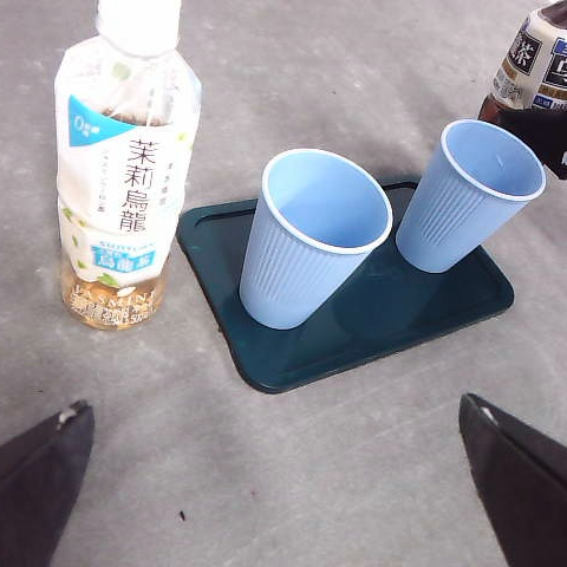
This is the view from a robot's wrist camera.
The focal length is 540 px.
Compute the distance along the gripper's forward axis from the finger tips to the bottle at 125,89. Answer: To be level with the bottle at 125,89, the gripper must still advance 13.4 centimeters.
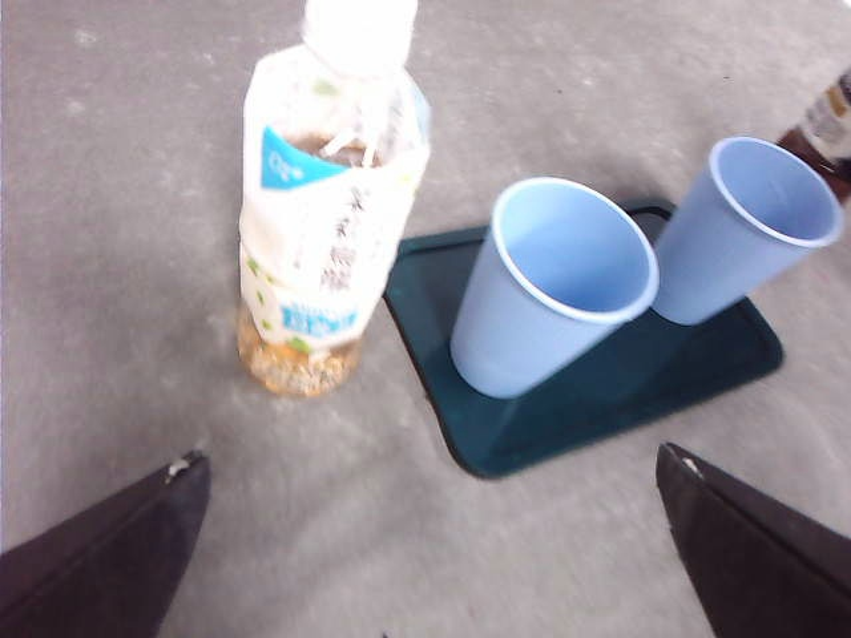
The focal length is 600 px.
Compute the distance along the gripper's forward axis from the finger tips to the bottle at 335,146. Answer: To be level with the bottle at 335,146, the gripper must still advance 9.3 centimeters.
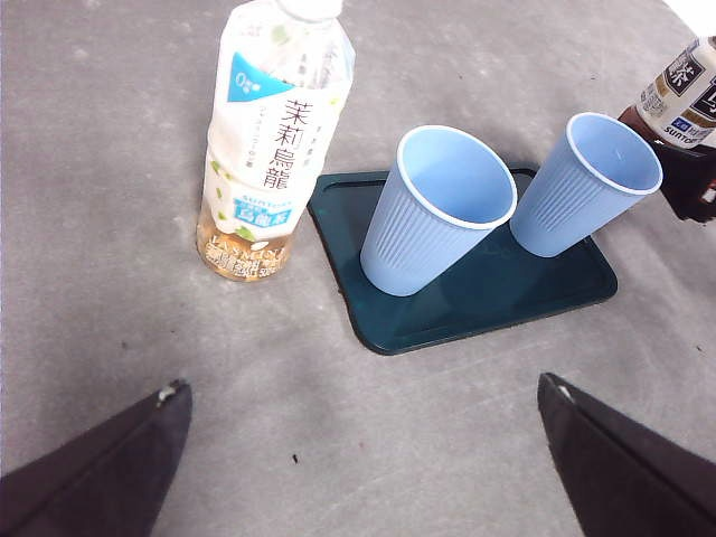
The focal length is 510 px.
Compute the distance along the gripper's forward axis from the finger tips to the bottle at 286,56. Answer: To be level with the bottle at 286,56, the gripper must still advance 13.8 centimeters.
